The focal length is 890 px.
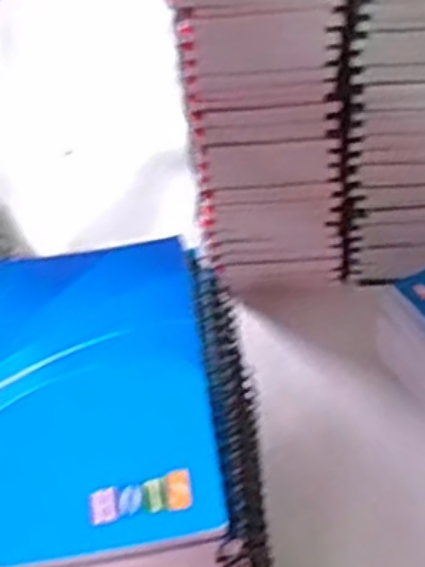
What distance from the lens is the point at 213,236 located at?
23.17 inches

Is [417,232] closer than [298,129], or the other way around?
[298,129]

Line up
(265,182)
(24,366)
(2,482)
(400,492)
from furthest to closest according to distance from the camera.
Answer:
(265,182), (400,492), (24,366), (2,482)

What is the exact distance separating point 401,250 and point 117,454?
354 millimetres

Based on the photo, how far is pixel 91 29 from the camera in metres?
0.88

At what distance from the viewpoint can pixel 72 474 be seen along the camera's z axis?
282 mm

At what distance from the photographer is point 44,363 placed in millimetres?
313

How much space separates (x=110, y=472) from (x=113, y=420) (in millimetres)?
21

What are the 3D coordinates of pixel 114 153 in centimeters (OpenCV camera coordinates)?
(-8.1, -10.8, 73.8)

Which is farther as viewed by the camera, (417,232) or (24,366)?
(417,232)

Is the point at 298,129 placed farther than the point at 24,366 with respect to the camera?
Yes

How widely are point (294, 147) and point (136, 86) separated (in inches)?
11.67

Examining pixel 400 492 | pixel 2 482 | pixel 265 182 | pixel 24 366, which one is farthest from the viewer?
pixel 265 182

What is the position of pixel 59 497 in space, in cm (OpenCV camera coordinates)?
(-4.7, 6.5, 27.5)

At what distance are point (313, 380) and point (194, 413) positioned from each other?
0.913 ft

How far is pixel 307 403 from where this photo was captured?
547 mm

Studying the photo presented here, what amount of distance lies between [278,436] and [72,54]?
483mm

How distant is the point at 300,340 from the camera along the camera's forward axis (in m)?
0.59

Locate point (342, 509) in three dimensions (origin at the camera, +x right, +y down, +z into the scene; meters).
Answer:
(0.073, 0.125, 0.492)

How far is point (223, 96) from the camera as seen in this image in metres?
0.52

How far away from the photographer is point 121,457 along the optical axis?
0.933 ft

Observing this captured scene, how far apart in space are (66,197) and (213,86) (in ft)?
0.78

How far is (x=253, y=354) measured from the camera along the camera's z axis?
581mm
